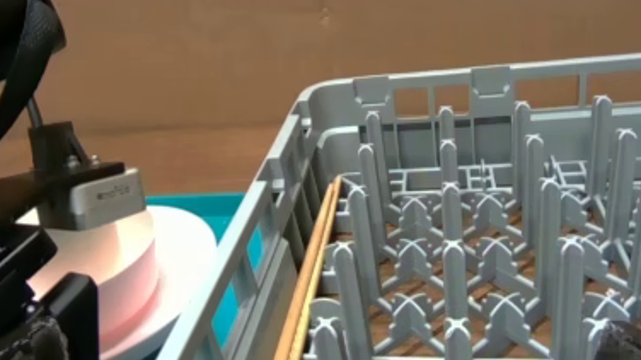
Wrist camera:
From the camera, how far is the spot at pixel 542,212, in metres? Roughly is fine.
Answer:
The depth is 0.32 metres.
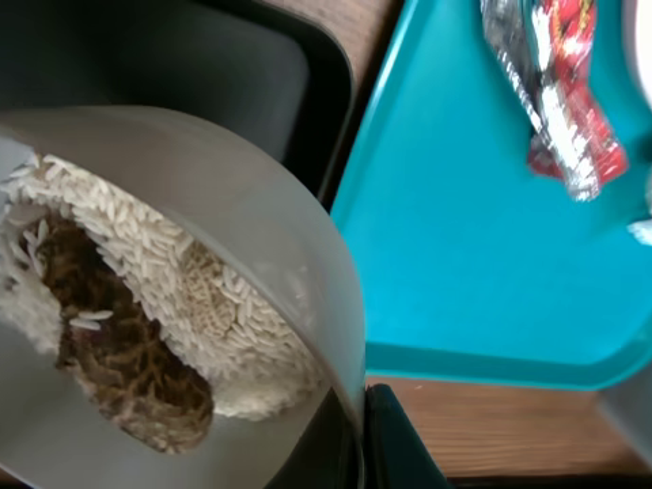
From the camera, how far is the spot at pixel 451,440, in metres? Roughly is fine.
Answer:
The depth is 0.36 metres.
